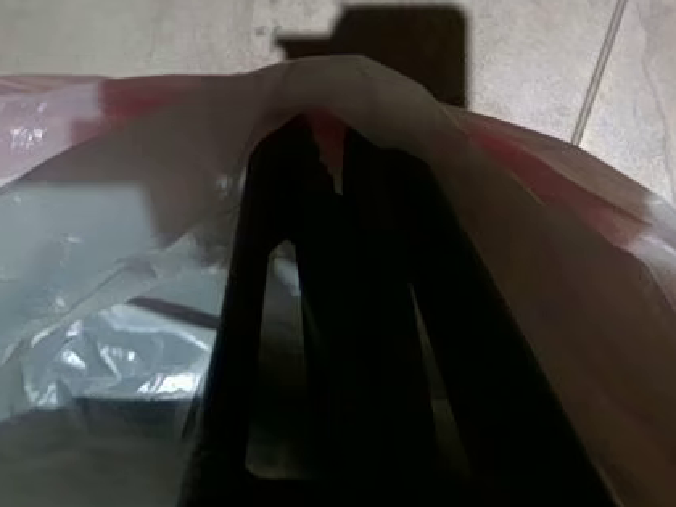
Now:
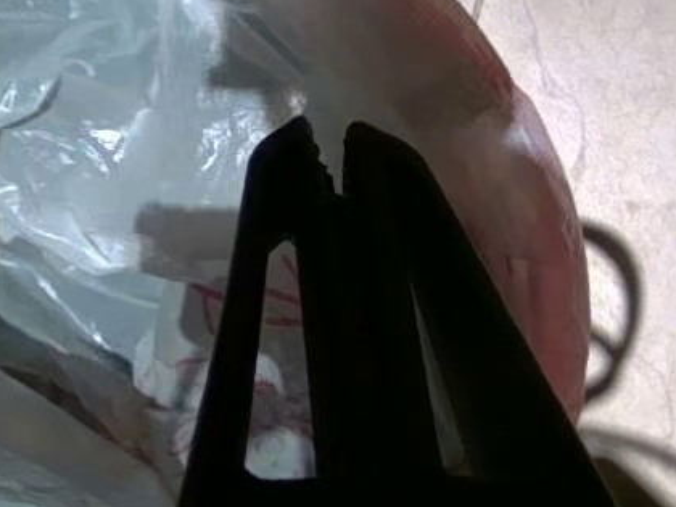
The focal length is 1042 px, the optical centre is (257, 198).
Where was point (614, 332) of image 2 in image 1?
out of view
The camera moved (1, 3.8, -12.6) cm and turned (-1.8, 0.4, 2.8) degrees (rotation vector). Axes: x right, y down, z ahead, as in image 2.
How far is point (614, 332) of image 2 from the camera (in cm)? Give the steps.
Same point in image 1: out of view, so can't triangulate
Depth ≈ 50.5 cm
